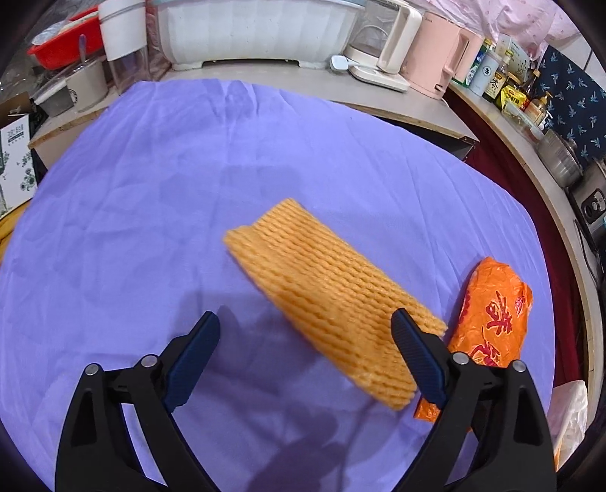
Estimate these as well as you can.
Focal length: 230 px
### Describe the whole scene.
A gripper with two dark fingers is over a surface with a purple-blue covering, where a textured, orange-yellow item and a shiny packet with red markings are lying. Behind it are counters holding a white tub, a pink kettle, bottles and other kitchen items.

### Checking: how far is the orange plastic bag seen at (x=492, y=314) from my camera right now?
~0.124 meters

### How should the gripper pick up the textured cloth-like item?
Pinch a raised fold gently.

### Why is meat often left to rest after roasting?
Resting helps the meat keep more of its juices when it is cut.

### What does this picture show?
It shows a gripper reaching over a purple-covered surface with a couple of orange items on it, in a kitchen-like room.

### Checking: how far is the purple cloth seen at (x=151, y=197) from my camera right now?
~0.141 meters

